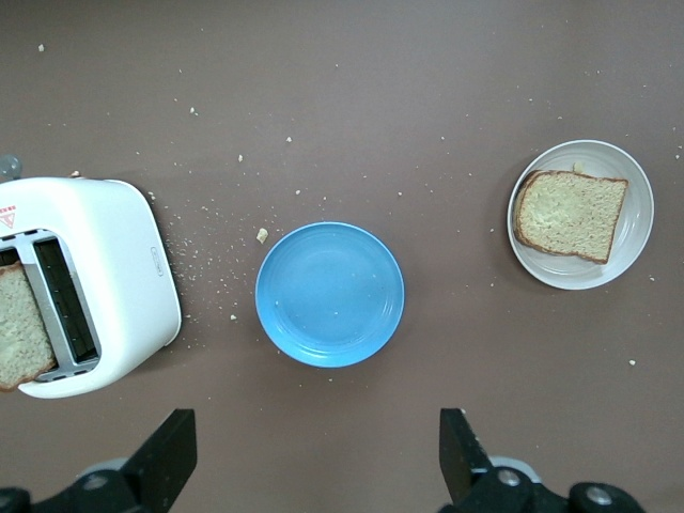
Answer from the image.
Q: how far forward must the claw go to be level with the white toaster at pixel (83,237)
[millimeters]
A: 241
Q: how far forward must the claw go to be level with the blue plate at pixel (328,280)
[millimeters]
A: 403
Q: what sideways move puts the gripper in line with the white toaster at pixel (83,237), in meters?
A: 0.244 to the left
